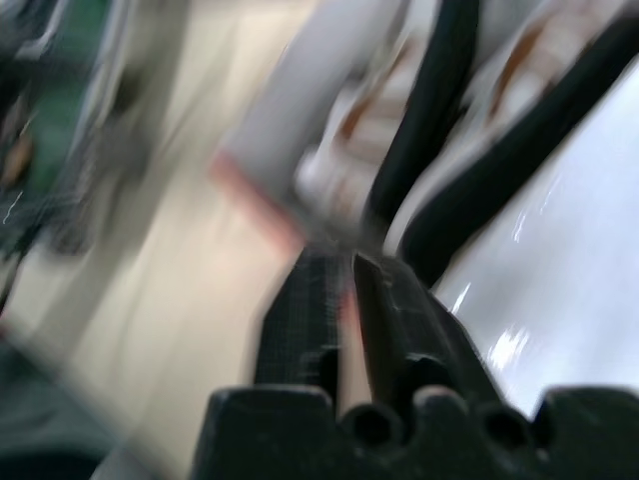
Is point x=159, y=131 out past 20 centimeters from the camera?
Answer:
Yes
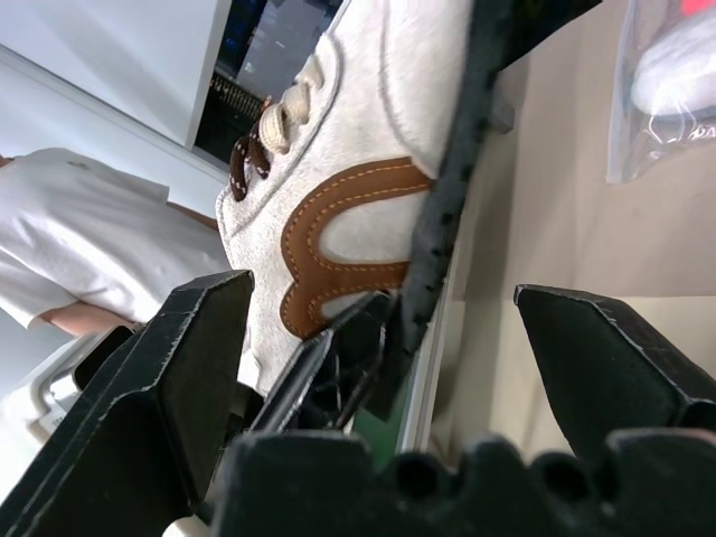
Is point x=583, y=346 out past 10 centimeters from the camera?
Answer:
No
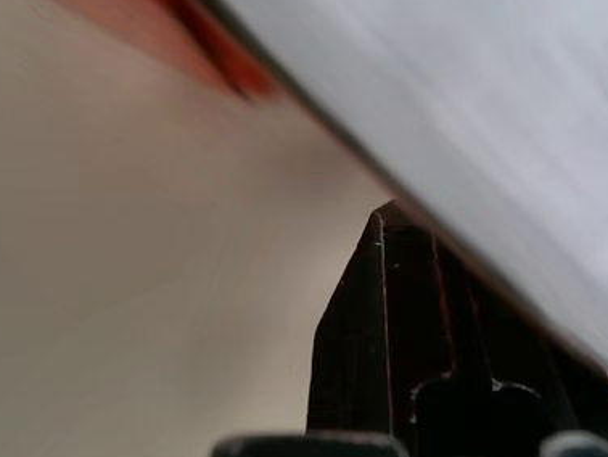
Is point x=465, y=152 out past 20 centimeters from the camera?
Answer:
No
